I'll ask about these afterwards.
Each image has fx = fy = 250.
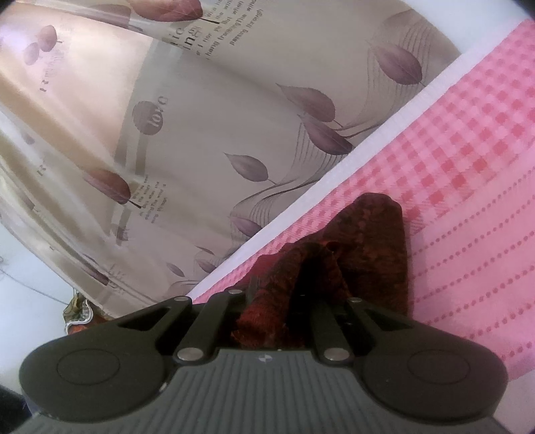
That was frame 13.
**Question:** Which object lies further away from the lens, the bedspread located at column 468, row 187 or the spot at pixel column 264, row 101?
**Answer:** The spot at pixel column 264, row 101.

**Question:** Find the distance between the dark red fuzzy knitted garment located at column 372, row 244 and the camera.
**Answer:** 15 centimeters.

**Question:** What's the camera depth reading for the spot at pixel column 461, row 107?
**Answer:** 18 centimeters.

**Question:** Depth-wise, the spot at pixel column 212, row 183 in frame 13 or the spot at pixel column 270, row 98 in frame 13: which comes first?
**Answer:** The spot at pixel column 270, row 98 in frame 13.

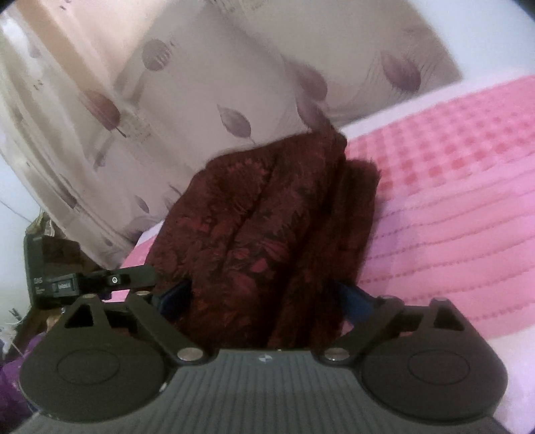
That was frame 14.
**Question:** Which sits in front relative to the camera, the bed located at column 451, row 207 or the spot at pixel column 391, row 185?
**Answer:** The bed located at column 451, row 207.

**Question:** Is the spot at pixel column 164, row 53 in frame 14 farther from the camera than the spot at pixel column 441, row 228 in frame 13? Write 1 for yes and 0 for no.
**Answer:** 1

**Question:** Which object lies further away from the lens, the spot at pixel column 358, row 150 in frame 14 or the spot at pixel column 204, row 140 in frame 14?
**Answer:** The spot at pixel column 204, row 140 in frame 14.

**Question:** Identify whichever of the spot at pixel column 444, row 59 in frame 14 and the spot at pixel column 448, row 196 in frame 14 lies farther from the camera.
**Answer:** The spot at pixel column 444, row 59 in frame 14.

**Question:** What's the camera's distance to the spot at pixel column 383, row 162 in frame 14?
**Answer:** 25 centimeters.

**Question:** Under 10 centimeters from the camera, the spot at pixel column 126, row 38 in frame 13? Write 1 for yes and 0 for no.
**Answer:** 0

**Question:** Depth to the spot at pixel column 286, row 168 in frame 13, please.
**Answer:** 45 centimeters.

